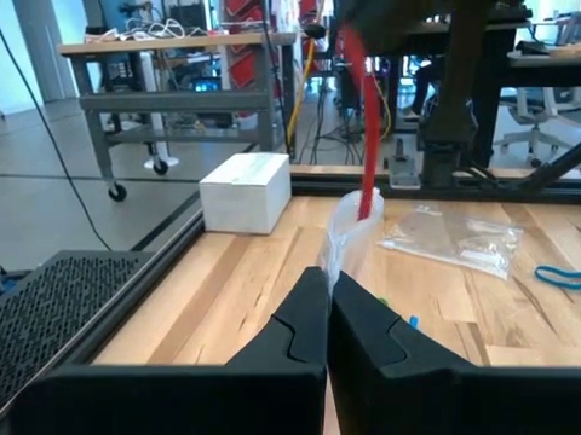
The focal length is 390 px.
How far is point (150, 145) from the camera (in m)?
3.362
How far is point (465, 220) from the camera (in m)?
0.598
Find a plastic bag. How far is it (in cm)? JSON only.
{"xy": [458, 239], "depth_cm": 54.5}
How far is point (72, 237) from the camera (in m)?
2.275
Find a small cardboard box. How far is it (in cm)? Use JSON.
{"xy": [245, 187], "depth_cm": 56.1}
